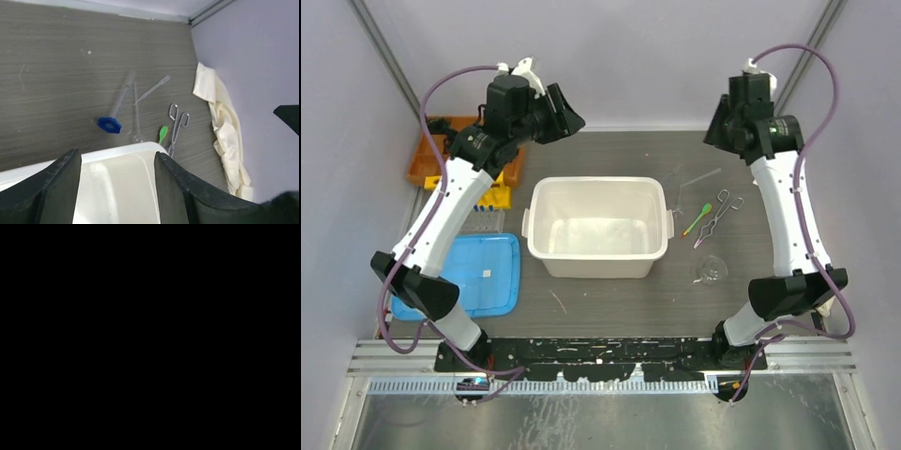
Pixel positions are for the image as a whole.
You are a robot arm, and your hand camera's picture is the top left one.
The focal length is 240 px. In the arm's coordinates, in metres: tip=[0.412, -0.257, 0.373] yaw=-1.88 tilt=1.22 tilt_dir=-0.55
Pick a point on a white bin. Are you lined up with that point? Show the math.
White bin: at (108, 188)
Going straight down, the gripper lands at: (11, 178)
Gap right in the picture ≈ 0.201 m
Gap up in the picture ≈ -0.015 m
Picture right, in the arm's axes = (cos(yaw), sin(yaw)) = (cos(-1.88), sin(-1.88)) = (-0.304, -0.953)
Picture up, in the arm's axes = (-sin(yaw), cos(yaw)) = (0.953, -0.304)
Move = gap right * picture right + gap up * picture up = 0.201 * (-0.304, -0.953) + (-0.015) * (0.953, -0.304) = (-0.075, -0.187) m
Target = tip + move = (0.412, -0.257) + (-0.075, -0.187) = (0.337, -0.444) m
Distance to move = sqrt((-0.075)^2 + (-0.187)^2) = 0.201 m
Lined up (within 0.02 m)? 0.201 >= 0.02, so no
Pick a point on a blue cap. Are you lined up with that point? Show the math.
Blue cap: at (108, 124)
Going straight down, the gripper lands at: (11, 178)
Gap right in the picture ≈ 0.179 m
Gap up in the picture ≈ 0.121 m
Picture right, in the arm's axes = (cos(yaw), sin(yaw)) = (cos(-1.88), sin(-1.88)) = (-0.304, -0.953)
Picture up, in the arm's axes = (-sin(yaw), cos(yaw)) = (0.953, -0.304)
Move = gap right * picture right + gap up * picture up = 0.179 * (-0.304, -0.953) + 0.121 * (0.953, -0.304) = (0.061, -0.207) m
Target = tip + move = (0.412, -0.257) + (0.061, -0.207) = (0.473, -0.464) m
Distance to move = sqrt(0.061^2 + (-0.207)^2) = 0.216 m
Lined up (within 0.02 m)? 0.216 >= 0.02, so no
